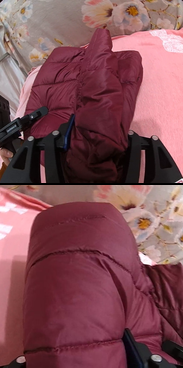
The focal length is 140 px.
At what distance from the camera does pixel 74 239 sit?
0.316 feet

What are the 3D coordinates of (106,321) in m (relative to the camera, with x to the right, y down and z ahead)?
(0.009, 0.026, 0.077)

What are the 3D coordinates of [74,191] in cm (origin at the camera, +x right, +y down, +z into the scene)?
(-5.0, -28.0, 38.3)

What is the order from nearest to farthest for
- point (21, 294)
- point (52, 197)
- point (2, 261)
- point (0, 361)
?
point (0, 361), point (21, 294), point (2, 261), point (52, 197)

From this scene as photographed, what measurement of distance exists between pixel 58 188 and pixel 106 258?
0.404 m

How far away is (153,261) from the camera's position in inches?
26.09

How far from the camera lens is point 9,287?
0.159 meters

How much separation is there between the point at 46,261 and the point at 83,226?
4.2 centimetres

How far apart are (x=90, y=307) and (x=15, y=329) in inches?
3.76

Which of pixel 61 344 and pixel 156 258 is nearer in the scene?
pixel 61 344

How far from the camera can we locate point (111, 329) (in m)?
0.077

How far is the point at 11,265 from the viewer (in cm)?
19.0

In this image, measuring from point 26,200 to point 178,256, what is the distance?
79.7 centimetres

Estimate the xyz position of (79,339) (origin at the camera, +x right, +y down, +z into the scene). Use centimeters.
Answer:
(-0.6, 3.2, 6.4)

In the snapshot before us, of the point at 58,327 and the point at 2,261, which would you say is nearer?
the point at 58,327

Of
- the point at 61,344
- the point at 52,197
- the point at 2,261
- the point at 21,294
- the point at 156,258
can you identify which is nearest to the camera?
the point at 61,344

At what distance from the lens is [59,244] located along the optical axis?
95 millimetres

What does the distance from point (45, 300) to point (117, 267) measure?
57 millimetres

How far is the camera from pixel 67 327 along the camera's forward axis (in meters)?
0.066

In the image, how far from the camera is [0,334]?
0.104 metres

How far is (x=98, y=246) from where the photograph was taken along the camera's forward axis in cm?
9.8

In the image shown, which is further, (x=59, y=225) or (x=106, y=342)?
(x=59, y=225)

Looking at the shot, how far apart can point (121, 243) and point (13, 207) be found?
0.385 meters
